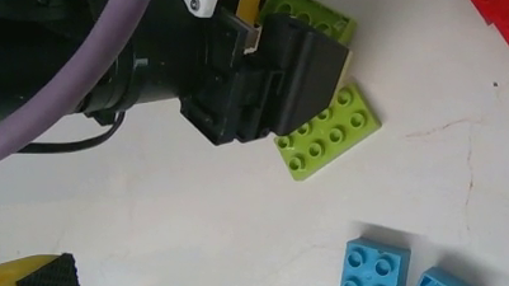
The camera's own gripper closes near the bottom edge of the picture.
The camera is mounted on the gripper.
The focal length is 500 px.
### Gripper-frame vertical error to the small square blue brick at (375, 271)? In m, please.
0.127 down

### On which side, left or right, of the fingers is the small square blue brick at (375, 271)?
right

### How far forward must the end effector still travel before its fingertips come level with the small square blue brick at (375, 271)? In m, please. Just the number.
0.129

